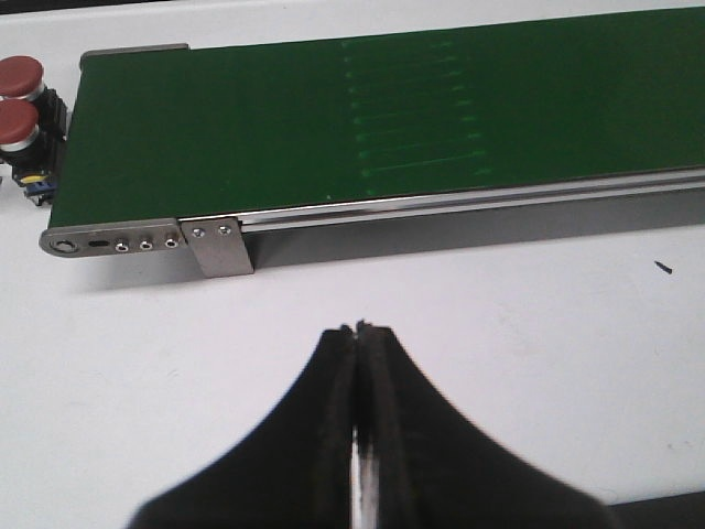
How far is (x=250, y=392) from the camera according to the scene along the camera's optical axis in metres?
0.337

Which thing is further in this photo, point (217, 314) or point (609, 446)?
point (217, 314)

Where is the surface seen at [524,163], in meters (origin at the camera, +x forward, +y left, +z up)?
(0.342, -0.108, 0.048)

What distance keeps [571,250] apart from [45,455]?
0.364 meters

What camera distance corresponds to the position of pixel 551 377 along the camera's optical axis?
13.43 inches

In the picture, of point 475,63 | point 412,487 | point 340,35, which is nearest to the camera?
point 412,487

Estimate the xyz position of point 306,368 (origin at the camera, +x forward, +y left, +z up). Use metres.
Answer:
(0.102, 0.009, -0.024)

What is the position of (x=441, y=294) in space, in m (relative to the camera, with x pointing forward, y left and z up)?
(0.372, -0.061, -0.038)

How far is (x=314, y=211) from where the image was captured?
0.328 metres

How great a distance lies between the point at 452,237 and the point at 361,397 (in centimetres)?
29.9

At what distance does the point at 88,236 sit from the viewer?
1.042ft

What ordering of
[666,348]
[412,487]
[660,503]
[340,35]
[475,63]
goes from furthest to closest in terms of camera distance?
[340,35]
[475,63]
[666,348]
[660,503]
[412,487]

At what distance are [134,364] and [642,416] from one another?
0.316 meters

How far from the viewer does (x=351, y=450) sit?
0.091 m

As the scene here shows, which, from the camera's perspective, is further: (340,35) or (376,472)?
(340,35)

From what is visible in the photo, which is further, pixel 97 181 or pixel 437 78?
pixel 437 78

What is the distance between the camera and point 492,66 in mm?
388

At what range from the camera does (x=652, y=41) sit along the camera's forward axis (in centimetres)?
40.1

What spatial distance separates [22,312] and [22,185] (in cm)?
8.9

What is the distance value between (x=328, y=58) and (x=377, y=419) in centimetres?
35.0

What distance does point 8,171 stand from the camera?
42.7 cm

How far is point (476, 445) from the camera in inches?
2.87

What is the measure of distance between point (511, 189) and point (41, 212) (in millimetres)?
339
